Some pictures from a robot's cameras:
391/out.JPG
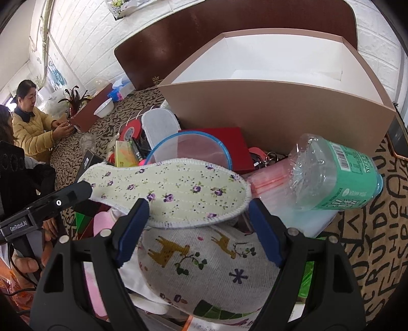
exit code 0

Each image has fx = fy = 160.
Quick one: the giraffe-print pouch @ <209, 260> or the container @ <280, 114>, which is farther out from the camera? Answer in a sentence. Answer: From the camera's viewpoint, the farther of the container @ <280, 114> and the giraffe-print pouch @ <209, 260> is the container.
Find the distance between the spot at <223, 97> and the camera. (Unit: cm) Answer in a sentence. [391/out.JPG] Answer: The spot at <223, 97> appears at a camera distance of 15.4 cm.
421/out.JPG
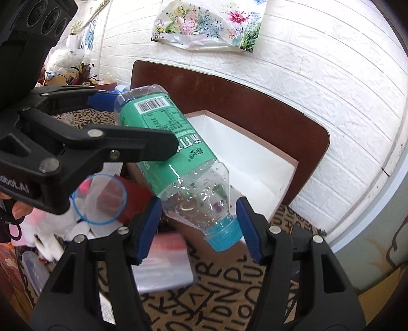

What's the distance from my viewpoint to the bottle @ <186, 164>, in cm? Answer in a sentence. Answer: In camera coordinates, the bottle @ <186, 164> has a depth of 11.1 cm.
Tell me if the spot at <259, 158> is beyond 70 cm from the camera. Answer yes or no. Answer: no
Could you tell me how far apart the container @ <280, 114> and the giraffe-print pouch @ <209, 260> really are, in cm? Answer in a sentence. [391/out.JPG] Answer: The container @ <280, 114> and the giraffe-print pouch @ <209, 260> are 14.0 cm apart.
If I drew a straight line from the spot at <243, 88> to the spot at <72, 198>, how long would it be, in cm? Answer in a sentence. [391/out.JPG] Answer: The distance separating the spot at <243, 88> and the spot at <72, 198> is roughly 23.0 cm.
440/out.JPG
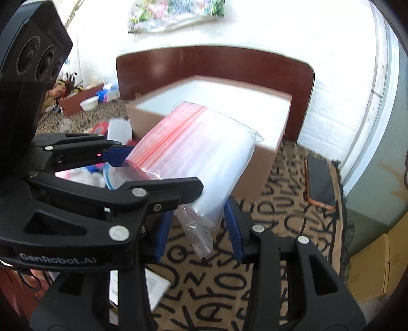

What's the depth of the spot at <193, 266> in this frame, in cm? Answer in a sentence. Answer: The camera sees the spot at <193, 266> at a depth of 17.8 cm.
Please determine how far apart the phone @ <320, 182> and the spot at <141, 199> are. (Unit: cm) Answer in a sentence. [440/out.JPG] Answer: The segment joining the phone @ <320, 182> and the spot at <141, 199> has a length of 36.8 cm.
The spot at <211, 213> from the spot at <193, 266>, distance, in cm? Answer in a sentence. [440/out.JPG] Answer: The spot at <211, 213> and the spot at <193, 266> are 11.9 cm apart.
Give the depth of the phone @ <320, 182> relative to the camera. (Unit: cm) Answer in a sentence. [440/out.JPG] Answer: Relative to the camera, the phone @ <320, 182> sits at a depth of 27.6 cm.
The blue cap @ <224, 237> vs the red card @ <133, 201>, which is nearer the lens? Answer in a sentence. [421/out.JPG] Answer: Between the blue cap @ <224, 237> and the red card @ <133, 201>, the lens is nearest to the blue cap.
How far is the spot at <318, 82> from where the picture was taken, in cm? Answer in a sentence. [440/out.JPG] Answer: The spot at <318, 82> lies at roughly 28.3 cm from the camera.
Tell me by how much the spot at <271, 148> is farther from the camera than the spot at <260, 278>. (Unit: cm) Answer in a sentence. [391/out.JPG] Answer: Seen from the camera, the spot at <271, 148> lies further off than the spot at <260, 278> by about 12.0 cm.
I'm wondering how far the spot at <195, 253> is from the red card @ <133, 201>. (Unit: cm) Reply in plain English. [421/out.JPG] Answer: Straight-line distance, the red card @ <133, 201> to the spot at <195, 253>: 13.7 cm.
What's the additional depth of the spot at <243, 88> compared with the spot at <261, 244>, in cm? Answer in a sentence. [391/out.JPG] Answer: How much farther the spot at <243, 88> is than the spot at <261, 244> from the camera: 5.4 cm.
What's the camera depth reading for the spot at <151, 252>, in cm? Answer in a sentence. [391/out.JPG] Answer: Measured from the camera, the spot at <151, 252> is 9.1 cm away.
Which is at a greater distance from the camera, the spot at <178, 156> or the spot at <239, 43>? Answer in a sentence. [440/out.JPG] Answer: Seen from the camera, of the spot at <178, 156> and the spot at <239, 43> the further one is the spot at <239, 43>.
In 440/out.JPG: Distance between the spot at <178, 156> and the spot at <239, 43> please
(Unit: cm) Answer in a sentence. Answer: The real-world distance between the spot at <178, 156> and the spot at <239, 43> is approximately 41.0 cm.
